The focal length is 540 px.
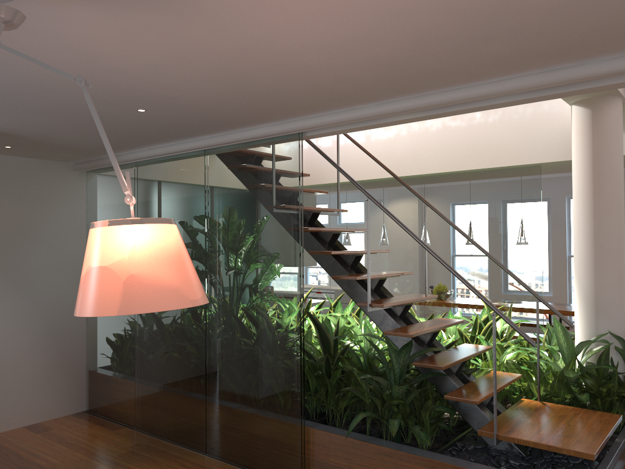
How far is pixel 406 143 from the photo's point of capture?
5.62 metres

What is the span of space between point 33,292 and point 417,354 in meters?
3.44

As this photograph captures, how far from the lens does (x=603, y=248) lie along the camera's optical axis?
3.74 m

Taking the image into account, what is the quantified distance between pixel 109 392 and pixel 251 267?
2.19 metres

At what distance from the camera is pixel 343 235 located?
628 centimetres

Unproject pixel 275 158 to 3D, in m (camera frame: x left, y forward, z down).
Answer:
(0.25, 3.61, -0.51)

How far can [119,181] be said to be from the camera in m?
1.50

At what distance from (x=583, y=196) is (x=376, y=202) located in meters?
1.58

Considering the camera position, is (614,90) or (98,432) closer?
(614,90)

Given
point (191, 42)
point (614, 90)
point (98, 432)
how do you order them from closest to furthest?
1. point (191, 42)
2. point (614, 90)
3. point (98, 432)

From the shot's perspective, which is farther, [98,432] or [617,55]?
[98,432]

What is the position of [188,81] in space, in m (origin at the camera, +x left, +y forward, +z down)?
(0.59, 2.59, -0.73)

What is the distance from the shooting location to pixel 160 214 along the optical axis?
14.4 ft

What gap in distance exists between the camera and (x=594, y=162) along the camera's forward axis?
3773 mm

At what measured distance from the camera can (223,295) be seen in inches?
154

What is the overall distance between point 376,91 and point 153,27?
1.23m

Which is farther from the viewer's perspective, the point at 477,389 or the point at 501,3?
the point at 477,389

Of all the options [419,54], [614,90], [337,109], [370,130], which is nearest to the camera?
[419,54]

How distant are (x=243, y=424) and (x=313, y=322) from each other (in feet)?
2.82

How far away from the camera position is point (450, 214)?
215 inches

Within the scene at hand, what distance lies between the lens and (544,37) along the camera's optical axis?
2072mm

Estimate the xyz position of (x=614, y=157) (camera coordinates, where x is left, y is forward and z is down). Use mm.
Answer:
(-2092, 3751, -535)

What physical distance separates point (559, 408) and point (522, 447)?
0.42 meters
